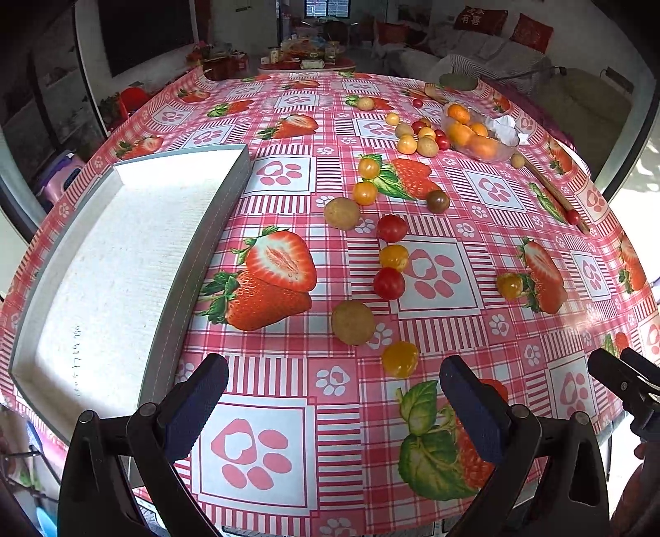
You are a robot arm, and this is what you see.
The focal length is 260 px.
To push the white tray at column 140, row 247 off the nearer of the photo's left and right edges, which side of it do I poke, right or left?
right
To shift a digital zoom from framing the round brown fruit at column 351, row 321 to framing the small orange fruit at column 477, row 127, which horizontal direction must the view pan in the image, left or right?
right
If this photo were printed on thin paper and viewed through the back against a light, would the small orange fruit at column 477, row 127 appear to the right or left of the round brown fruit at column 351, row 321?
left
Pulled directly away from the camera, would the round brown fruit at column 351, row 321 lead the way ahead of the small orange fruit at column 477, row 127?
no
